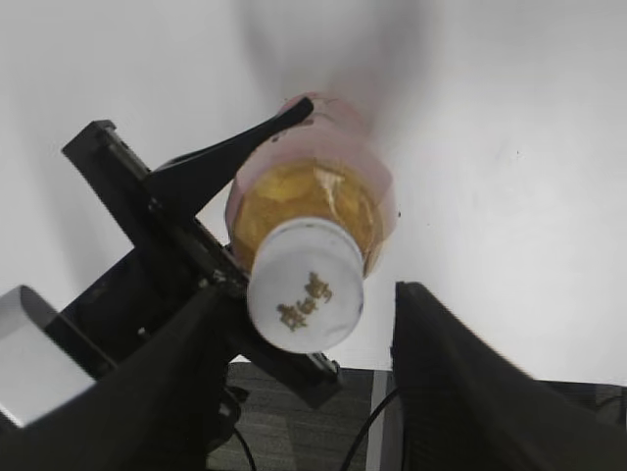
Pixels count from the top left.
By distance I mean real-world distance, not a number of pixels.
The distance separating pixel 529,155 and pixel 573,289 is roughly 10.0 cm.
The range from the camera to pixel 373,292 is 38.3 cm.
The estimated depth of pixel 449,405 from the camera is 7.9 cm.
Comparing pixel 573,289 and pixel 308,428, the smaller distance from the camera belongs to pixel 573,289.
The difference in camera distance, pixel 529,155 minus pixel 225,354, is 18.7 cm.
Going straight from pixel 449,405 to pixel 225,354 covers 5.6 cm.
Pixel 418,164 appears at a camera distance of 32.7 cm.
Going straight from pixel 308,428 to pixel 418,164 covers 105.6 cm.
